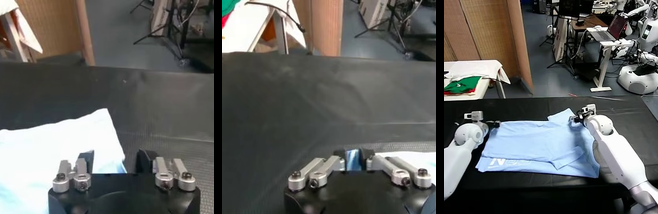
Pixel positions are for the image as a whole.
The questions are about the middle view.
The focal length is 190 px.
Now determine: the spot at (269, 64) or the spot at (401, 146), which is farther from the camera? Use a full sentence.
Seen from the camera, of the spot at (269, 64) and the spot at (401, 146) the further one is the spot at (269, 64).
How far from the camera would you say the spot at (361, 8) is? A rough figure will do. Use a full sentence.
The spot at (361, 8) lies at roughly 2601 millimeters from the camera.
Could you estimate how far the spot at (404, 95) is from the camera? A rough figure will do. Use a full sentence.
From where the picture was taken, the spot at (404, 95) is about 299 millimeters away.
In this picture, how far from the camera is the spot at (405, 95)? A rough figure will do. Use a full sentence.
The camera sees the spot at (405, 95) at a depth of 299 millimeters.
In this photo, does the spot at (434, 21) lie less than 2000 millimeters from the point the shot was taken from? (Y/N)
N.
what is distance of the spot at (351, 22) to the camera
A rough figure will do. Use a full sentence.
The picture puts the spot at (351, 22) at a depth of 2409 millimeters.
